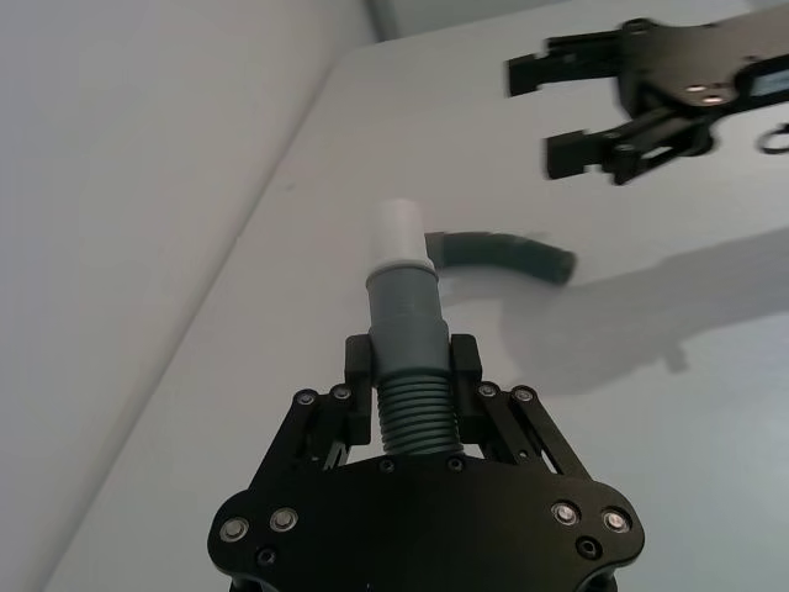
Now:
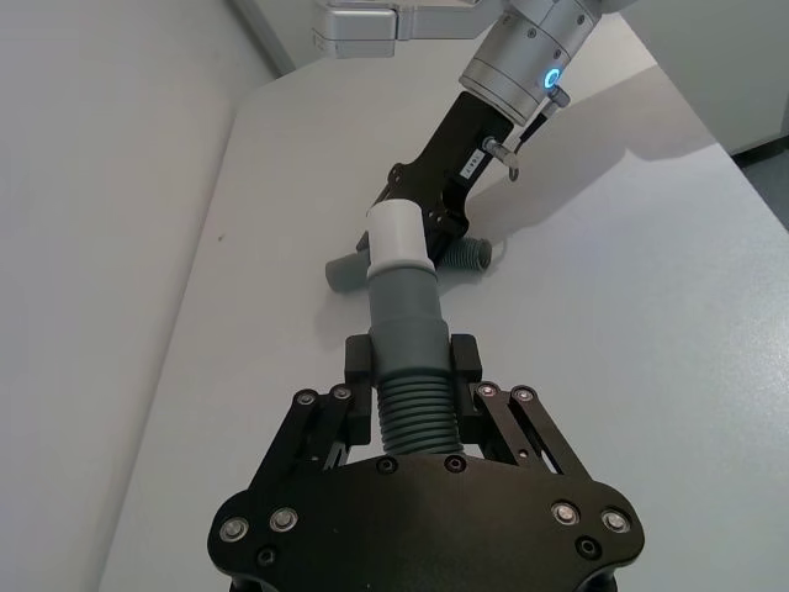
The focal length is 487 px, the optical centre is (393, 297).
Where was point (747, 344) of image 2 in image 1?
out of view
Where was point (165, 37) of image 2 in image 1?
out of view
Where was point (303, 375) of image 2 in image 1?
hidden
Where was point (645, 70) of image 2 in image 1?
out of view
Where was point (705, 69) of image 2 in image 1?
out of view
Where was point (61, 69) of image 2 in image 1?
out of view
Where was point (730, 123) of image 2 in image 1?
out of view
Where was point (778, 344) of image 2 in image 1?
out of view
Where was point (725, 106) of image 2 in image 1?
out of view
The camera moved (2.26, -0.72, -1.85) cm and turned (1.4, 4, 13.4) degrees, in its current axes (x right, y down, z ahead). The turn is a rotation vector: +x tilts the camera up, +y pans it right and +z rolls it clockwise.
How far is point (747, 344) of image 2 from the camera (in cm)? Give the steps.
Same point in image 1: out of view, so can't triangulate
Depth by eye ≈ 24.0 cm
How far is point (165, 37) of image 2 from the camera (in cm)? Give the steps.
Same point in image 1: out of view, so can't triangulate
Depth by eye ≈ 53.7 cm
